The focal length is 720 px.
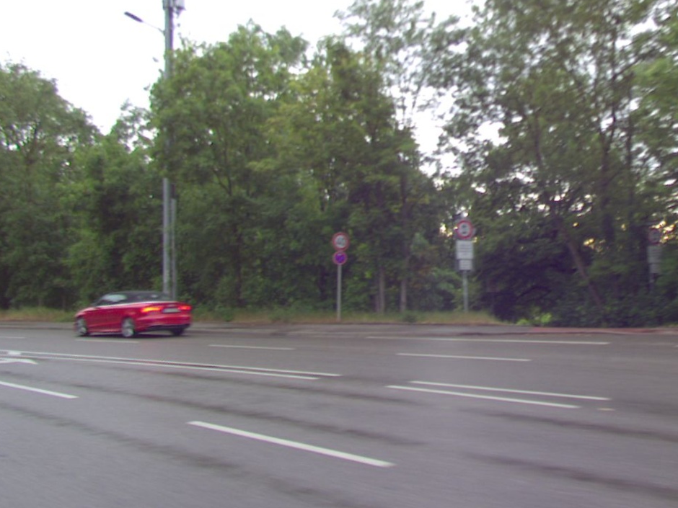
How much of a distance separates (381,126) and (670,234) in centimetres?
1087

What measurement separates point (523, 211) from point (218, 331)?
599 inches

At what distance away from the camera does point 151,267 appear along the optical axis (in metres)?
33.7

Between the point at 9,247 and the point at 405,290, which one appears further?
the point at 9,247

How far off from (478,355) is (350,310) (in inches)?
477

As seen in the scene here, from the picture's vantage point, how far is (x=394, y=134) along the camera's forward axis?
23.8m

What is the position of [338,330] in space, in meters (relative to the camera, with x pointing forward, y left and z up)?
(21.39, -0.05, -2.19)

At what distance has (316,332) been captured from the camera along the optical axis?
2098 centimetres

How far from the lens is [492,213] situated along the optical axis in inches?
1253

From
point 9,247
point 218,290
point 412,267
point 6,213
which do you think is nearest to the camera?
point 412,267

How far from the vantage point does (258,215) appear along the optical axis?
30170 millimetres

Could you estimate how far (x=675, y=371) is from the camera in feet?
32.8

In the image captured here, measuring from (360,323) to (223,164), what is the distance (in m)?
8.94

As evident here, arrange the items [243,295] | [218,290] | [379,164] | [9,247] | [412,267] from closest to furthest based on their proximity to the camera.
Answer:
[379,164] → [412,267] → [243,295] → [218,290] → [9,247]

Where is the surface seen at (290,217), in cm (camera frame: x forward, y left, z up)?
(2666, 164, 129)

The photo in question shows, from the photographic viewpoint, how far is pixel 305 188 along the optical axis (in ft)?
92.2

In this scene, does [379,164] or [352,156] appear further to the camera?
[352,156]

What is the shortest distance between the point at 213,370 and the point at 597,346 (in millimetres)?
7470

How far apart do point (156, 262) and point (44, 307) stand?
1262 cm

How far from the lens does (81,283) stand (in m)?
37.6

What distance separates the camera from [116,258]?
34.7m

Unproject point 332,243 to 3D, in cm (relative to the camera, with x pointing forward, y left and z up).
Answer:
(2856, 15, 37)
